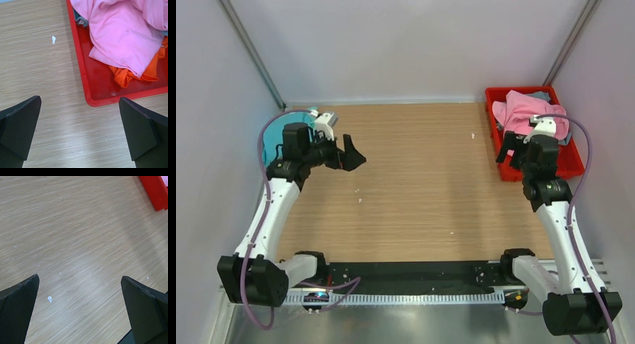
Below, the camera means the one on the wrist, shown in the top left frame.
Input: What's the straight distance from the white fleck near (x=53, y=39) over to the orange t-shirt near (x=132, y=75)?
Output: ~263 mm
Input: The spot at (x=3, y=104) and the spot at (x=78, y=130): distance?
Output: ~226 mm
Input: Kindly provide the distance between the spot at (x=112, y=94) and the spot at (x=18, y=62).
Output: ~299 mm
Input: distance camera the orange t-shirt near (x=132, y=75)
Output: ~353 mm
Input: I want the one farther from the camera, the spot at (x=18, y=62) or the spot at (x=116, y=156).
Output: The spot at (x=18, y=62)
Input: I'm wondering how far the spot at (x=136, y=111) is from the spot at (x=73, y=68).
Output: ~315 mm
Input: What is the depth value of the white fleck near (x=53, y=39)?
Output: ~431 mm
